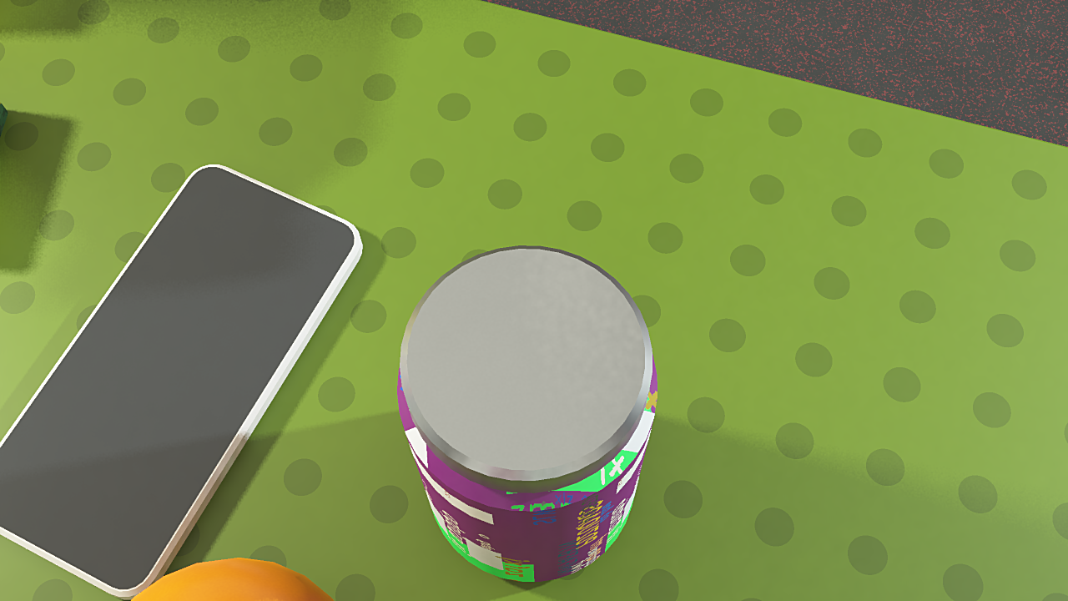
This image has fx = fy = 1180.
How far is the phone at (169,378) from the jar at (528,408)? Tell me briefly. It comes to 17.2 cm.
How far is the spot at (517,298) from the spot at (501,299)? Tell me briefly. It comes to 0.4 cm.
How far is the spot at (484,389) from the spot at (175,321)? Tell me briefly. It comes to 17.0 cm.
